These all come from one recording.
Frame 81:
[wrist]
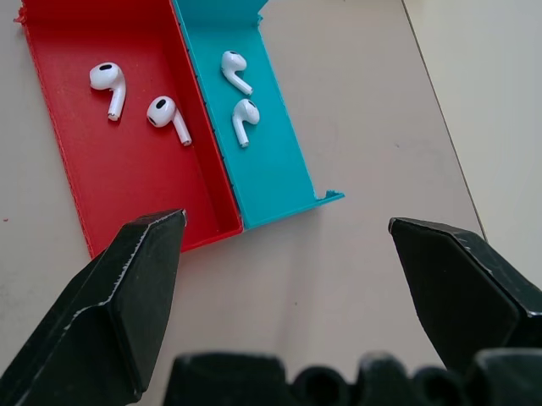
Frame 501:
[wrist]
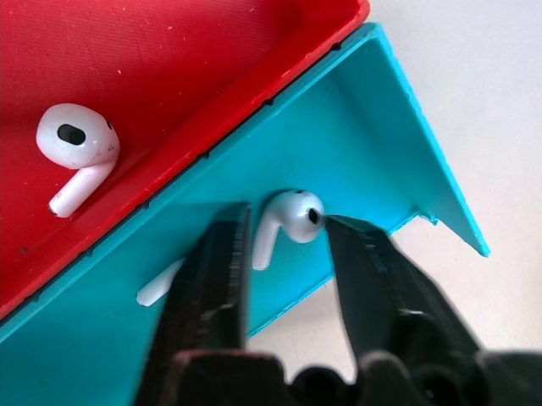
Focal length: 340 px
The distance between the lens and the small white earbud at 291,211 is 98 mm.
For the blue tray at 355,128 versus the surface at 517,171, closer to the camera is the blue tray at 355,128.
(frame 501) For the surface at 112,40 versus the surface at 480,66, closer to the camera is the surface at 112,40.
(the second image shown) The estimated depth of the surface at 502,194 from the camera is 128 mm.
